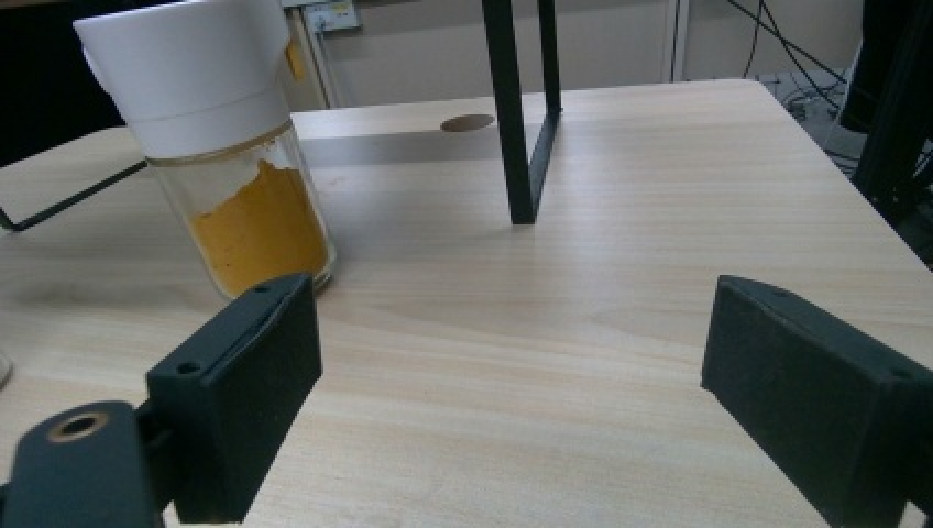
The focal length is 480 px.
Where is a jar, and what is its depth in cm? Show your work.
Location: (240, 194)
Endpoints: (192, 237), (315, 195)
Size in the image = sqrt((315 - 192)^2 + (237 - 195)^2) = 130 px
Real size ≈ 6.7 cm
Distance from the camera = focal length * real size / size in the image = 480 * 6.7 / 130 = 24.7 cm
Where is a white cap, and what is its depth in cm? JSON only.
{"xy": [183, 58], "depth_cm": 20.0}
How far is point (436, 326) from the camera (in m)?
0.24
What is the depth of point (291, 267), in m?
0.26
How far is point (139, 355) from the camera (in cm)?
25.6
